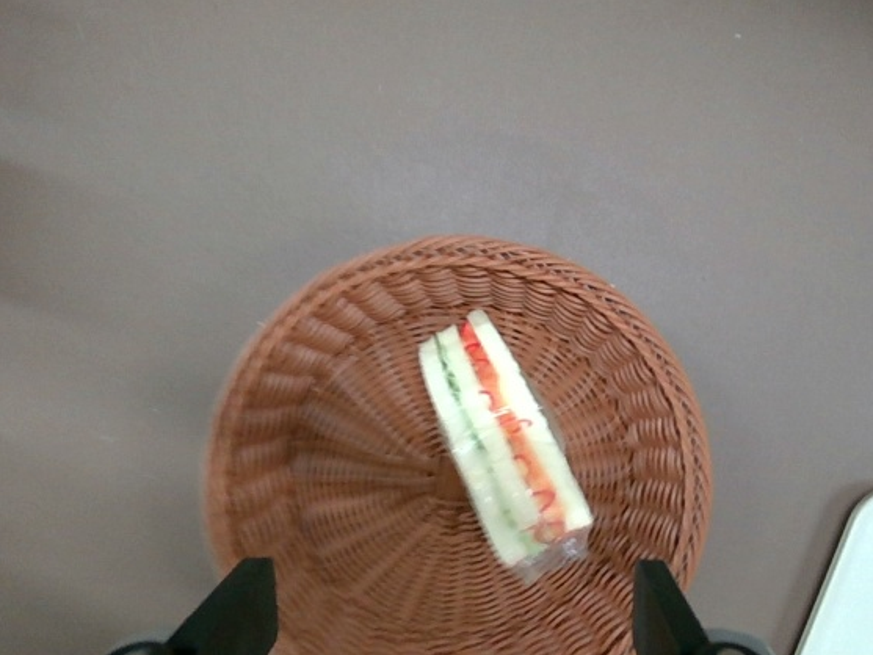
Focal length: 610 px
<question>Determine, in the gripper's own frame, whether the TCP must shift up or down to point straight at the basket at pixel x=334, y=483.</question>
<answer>It's down in the gripper's frame.</answer>
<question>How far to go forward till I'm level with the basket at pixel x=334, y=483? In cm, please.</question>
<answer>Close to 22.0 centimetres.</answer>
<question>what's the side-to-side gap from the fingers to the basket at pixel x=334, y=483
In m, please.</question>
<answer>Close to 0.095 metres left.</answer>
